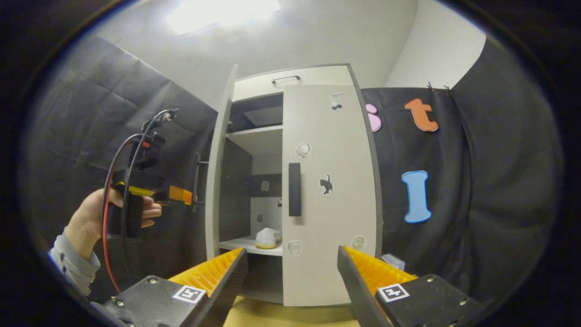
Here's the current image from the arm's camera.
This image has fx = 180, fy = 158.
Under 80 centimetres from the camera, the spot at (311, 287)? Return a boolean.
true

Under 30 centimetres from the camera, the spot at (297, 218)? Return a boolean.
false

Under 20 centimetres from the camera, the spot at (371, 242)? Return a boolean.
false

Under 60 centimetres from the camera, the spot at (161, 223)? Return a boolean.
false

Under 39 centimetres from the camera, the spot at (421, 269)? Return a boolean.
false

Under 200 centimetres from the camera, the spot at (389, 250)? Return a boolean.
true

